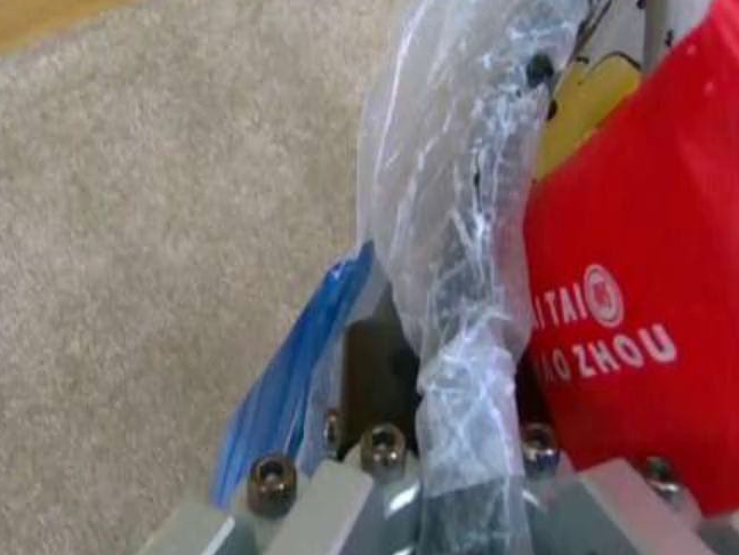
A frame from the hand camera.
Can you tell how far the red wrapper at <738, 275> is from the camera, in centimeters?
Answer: 7 cm or so.
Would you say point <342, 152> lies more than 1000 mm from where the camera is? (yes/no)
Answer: no
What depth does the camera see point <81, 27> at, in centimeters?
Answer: Its depth is about 54 cm.
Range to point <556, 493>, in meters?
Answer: 0.09 m.
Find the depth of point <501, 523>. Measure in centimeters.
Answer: Approximately 9 cm.
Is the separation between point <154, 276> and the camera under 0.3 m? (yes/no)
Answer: no
